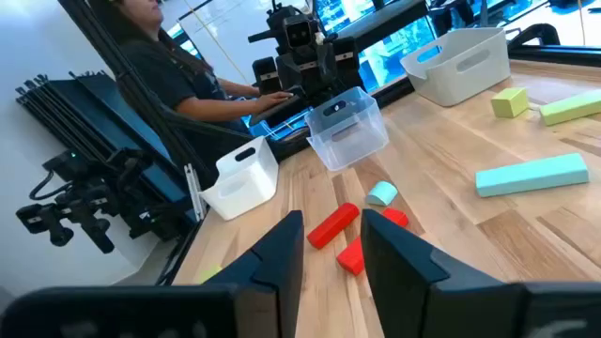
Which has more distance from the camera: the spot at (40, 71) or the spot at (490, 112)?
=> I'd go with the spot at (40, 71).
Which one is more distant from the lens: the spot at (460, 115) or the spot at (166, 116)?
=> I'd go with the spot at (166, 116).
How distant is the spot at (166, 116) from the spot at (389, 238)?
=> Around 74.7 cm.
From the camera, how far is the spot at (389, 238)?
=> It's roughly 8.0 cm from the lens.
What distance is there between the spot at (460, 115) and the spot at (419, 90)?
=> Roughly 17.8 cm.
